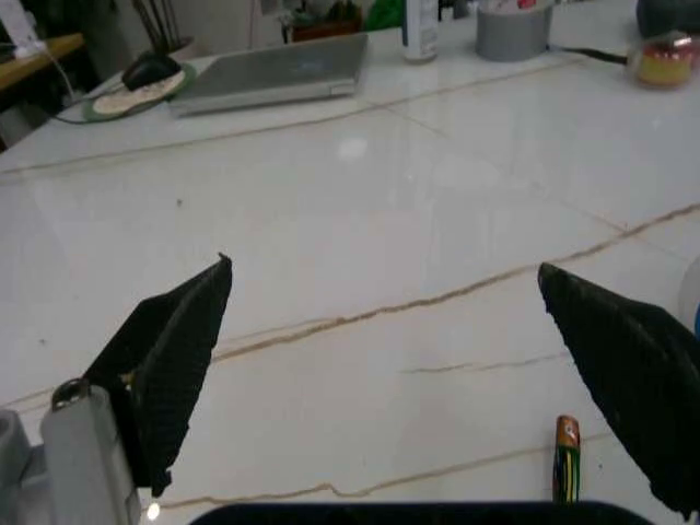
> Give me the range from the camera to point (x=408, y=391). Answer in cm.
21.7 centimetres
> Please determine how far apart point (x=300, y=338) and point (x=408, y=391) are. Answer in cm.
8.3 centimetres
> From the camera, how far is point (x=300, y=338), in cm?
25.5 centimetres
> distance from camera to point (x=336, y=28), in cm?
189.6 centimetres
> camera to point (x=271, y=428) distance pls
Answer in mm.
217 millimetres
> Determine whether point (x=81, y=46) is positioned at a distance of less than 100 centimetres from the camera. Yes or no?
no
